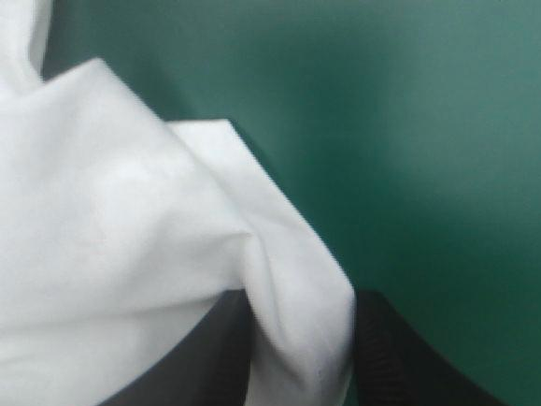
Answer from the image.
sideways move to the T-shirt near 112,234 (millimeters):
left 46
